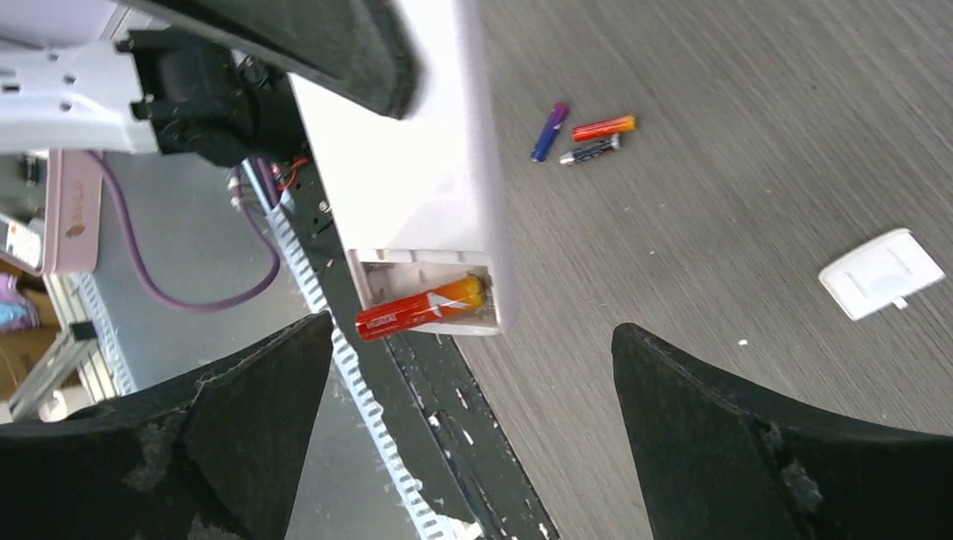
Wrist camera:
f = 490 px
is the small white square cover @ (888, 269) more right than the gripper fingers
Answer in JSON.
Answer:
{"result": true}
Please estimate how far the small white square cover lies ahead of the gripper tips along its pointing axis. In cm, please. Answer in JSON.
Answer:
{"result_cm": 9.3}
